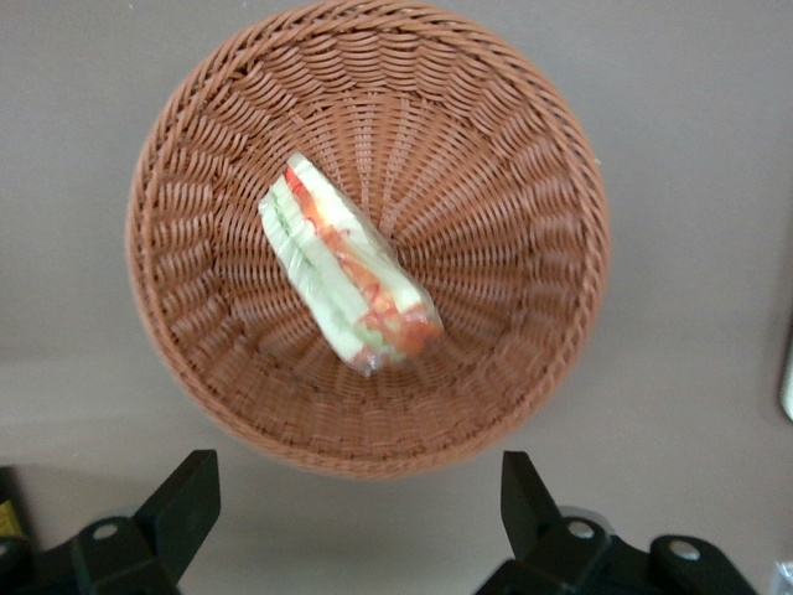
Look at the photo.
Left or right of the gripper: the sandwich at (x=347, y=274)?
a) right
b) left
b
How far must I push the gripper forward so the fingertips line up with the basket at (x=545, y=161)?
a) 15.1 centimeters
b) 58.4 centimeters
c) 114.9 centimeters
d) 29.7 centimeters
a
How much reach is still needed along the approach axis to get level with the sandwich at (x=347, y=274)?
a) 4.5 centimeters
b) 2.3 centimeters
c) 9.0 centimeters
c
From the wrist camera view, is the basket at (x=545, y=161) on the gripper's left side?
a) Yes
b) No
b
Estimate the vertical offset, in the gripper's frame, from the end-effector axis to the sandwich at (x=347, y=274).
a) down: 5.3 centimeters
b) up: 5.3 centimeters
b
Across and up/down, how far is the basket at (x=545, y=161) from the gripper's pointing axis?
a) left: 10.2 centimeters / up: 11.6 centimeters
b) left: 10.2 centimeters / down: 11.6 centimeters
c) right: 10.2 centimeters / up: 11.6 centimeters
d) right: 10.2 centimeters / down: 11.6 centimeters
c
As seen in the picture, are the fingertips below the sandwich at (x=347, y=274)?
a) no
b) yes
b
